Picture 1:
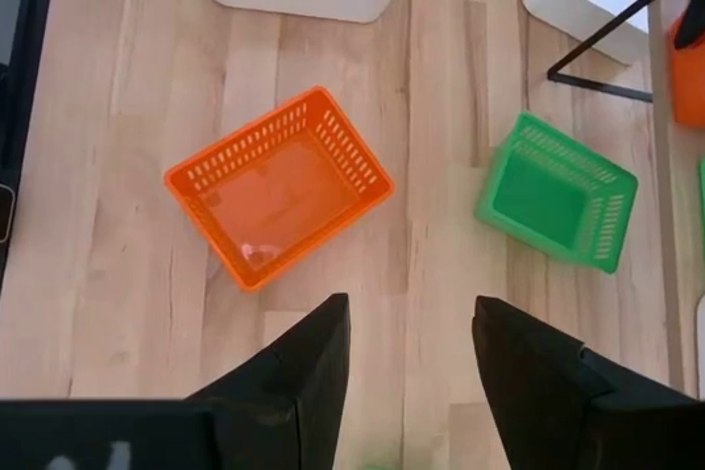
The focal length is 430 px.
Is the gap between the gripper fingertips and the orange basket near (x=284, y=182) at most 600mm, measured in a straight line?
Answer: yes
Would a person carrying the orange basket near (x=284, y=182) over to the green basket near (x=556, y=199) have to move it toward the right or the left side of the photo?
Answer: right
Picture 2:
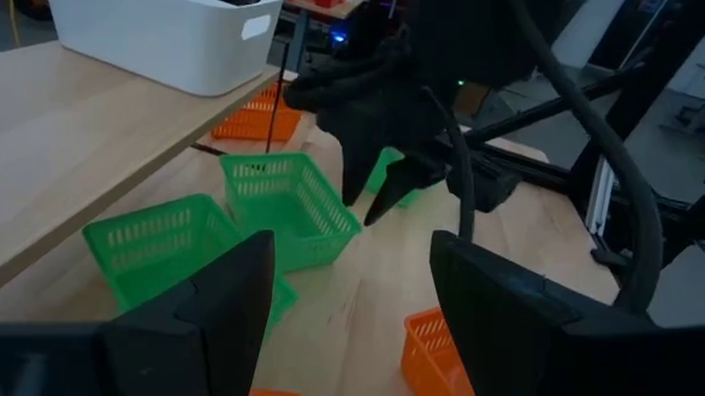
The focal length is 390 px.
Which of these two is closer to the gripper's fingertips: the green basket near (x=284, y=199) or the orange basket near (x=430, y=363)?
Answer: the orange basket
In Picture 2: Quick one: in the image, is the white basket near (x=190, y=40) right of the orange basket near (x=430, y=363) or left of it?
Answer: left
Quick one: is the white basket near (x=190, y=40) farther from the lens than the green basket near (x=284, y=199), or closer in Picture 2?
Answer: closer
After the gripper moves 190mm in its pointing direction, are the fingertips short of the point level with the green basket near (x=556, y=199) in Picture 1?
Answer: yes
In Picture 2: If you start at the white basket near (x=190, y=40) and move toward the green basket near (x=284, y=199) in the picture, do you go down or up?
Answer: down
